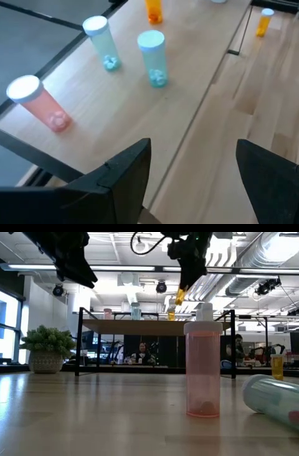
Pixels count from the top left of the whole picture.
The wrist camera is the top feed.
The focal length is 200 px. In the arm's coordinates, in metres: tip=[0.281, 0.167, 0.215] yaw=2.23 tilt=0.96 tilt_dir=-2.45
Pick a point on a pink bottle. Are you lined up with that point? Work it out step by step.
Pink bottle: pixel (38, 102)
Where the gripper would land if lowered vertically: (194, 214)
Error right in the image: about -0.133 m
Error up in the image: about 0.059 m
Image right, in the arm's axes = (cos(yaw), sin(yaw)) = (cos(2.23), sin(2.23)) = (-0.612, 0.790)
Image up, in the arm's axes = (-sin(yaw), cos(yaw)) = (-0.790, -0.612)
Move = error right * image right + error up * image up = -0.133 * (-0.612, 0.790) + 0.059 * (-0.790, -0.612) = (0.035, -0.141) m
Target = tip + move = (0.281, 0.167) + (0.035, -0.141) = (0.316, 0.026) m
Distance to move = sqrt(0.035^2 + (-0.141)^2) = 0.145 m
Lined up (within 0.02 m)? 0.145 >= 0.02, so no
